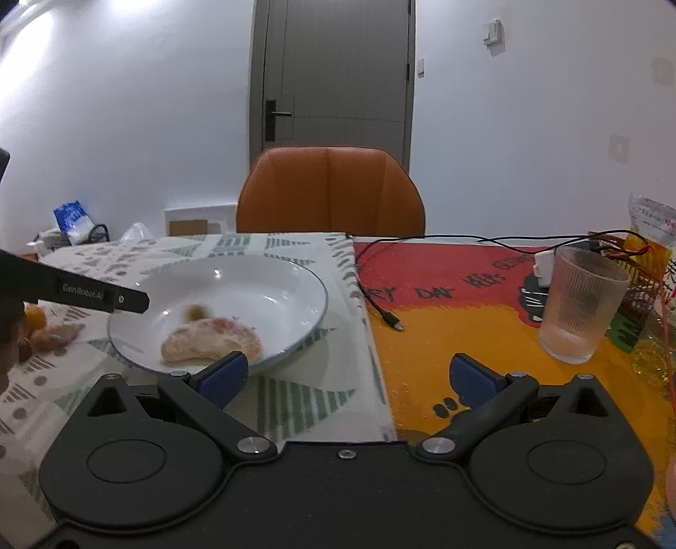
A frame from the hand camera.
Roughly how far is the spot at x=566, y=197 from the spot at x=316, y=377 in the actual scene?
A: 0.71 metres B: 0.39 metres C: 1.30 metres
A
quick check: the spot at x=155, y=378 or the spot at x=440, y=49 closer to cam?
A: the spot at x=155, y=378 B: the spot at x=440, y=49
A
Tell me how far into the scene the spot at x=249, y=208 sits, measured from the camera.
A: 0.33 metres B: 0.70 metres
B
